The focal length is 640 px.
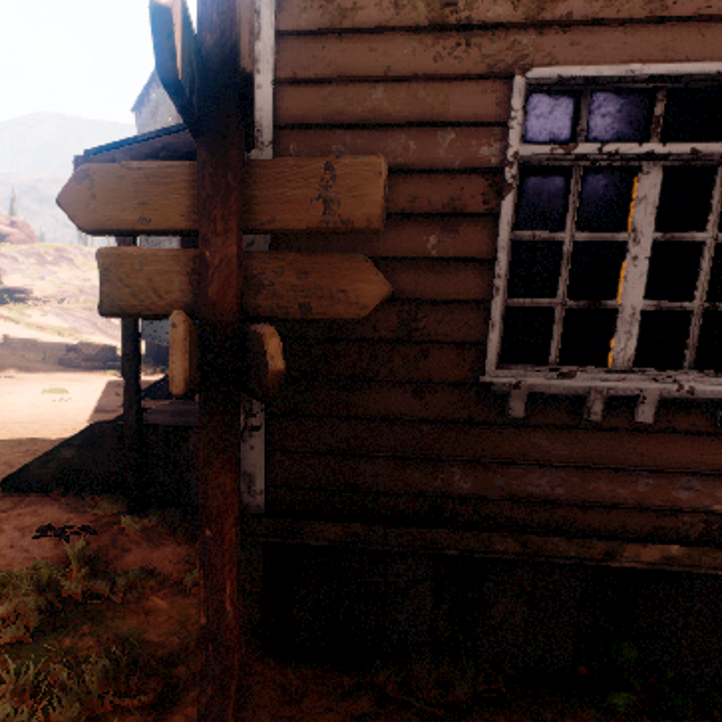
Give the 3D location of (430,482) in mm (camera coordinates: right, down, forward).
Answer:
(384, 709, 3630)

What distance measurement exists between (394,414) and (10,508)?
5228mm

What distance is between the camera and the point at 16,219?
57.4 meters

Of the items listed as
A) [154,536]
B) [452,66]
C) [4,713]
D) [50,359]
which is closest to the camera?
[4,713]

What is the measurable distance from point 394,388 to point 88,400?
43.6 feet

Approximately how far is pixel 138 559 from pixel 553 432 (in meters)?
3.75

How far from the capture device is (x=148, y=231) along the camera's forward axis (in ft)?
8.73

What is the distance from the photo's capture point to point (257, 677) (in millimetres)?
3489

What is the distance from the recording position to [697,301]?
11.9 feet

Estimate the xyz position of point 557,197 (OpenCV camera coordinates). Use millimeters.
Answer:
(993, -802, 3682)

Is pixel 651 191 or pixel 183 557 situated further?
pixel 183 557

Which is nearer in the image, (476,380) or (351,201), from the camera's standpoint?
(351,201)

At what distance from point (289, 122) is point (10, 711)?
10.9 feet

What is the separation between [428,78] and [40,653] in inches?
155

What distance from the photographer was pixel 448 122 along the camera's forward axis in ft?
11.5

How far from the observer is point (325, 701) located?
10.8ft

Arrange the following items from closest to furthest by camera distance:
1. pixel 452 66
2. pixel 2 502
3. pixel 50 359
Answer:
1. pixel 452 66
2. pixel 2 502
3. pixel 50 359

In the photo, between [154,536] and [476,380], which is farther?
[154,536]

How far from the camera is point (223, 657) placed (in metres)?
2.56

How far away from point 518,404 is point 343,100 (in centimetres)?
181

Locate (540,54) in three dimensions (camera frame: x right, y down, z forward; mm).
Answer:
(822, -1418, 3499)

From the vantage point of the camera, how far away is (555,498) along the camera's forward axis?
11.9 ft

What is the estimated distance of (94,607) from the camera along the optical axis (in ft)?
14.0
